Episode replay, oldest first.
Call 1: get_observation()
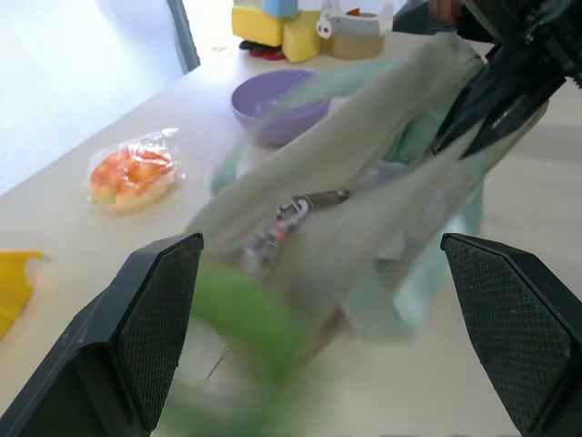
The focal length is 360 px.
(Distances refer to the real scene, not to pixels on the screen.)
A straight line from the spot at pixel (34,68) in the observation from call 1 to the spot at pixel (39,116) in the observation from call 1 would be 9.3 centimetres long.
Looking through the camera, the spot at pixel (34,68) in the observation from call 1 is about 71.3 centimetres away.
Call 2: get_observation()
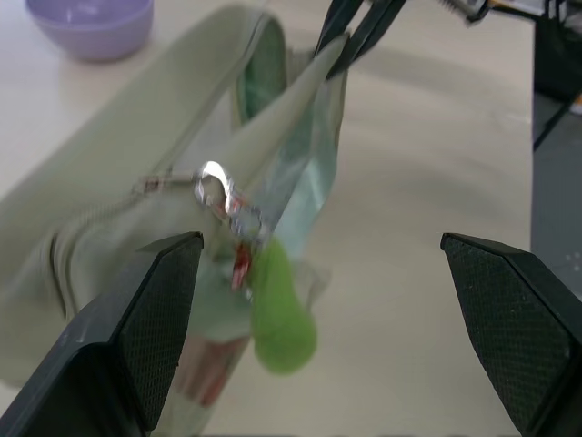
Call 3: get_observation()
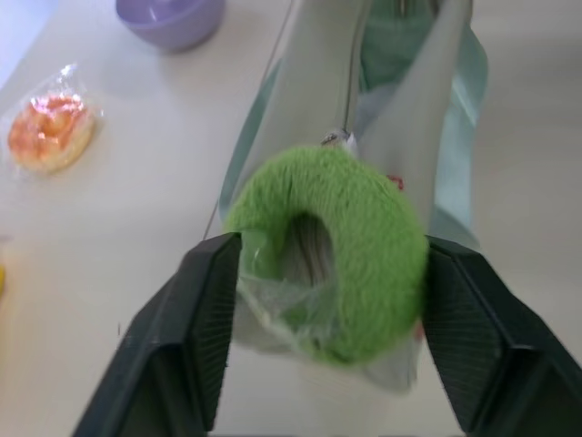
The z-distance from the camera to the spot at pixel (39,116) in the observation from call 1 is 74.8 centimetres.
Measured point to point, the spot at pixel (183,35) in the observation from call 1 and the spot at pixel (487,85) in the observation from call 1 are 94.9 centimetres apart.
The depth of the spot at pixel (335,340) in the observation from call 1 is 29.0 centimetres.
